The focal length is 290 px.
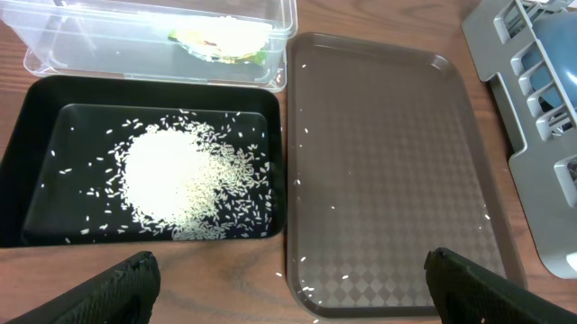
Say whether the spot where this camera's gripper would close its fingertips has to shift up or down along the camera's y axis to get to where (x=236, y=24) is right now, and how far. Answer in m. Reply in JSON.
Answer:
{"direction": "up", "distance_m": 0.187}

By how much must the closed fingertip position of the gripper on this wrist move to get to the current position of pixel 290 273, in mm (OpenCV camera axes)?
(1, 86, 221)

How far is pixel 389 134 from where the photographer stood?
1.398 feet

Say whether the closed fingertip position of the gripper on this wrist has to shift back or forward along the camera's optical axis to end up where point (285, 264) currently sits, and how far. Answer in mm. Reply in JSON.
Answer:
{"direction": "forward", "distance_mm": 228}

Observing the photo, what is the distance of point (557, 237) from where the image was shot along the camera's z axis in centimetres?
37.2

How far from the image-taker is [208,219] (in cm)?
32.4

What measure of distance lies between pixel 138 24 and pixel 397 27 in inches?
17.15

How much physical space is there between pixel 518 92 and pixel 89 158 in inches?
23.60

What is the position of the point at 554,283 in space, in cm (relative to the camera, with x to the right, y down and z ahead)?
(34.4, 15.8, 37.8)

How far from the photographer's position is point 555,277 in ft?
1.253

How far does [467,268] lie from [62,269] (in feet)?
1.126

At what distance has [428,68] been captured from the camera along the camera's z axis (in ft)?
1.653

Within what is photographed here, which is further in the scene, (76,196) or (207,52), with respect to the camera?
(207,52)

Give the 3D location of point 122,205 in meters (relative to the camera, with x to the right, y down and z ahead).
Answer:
(-0.181, 0.046, 0.312)

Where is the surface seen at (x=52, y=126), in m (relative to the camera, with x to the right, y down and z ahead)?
(-0.272, -0.042, 0.331)

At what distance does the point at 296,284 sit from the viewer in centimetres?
31.4

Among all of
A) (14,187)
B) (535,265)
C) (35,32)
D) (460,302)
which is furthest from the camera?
(535,265)

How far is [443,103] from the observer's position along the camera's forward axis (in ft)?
1.560

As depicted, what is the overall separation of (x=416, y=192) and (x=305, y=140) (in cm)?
16.6

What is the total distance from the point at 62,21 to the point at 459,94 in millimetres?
556

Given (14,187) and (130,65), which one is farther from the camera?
(130,65)

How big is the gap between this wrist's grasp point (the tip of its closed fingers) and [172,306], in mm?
247

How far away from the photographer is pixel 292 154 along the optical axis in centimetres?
37.8

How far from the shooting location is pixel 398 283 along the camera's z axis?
1.105ft

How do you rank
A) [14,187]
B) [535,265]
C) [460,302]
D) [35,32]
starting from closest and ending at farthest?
[460,302] → [14,187] → [35,32] → [535,265]

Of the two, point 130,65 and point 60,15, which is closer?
point 60,15

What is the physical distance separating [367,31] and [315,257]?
40.0cm
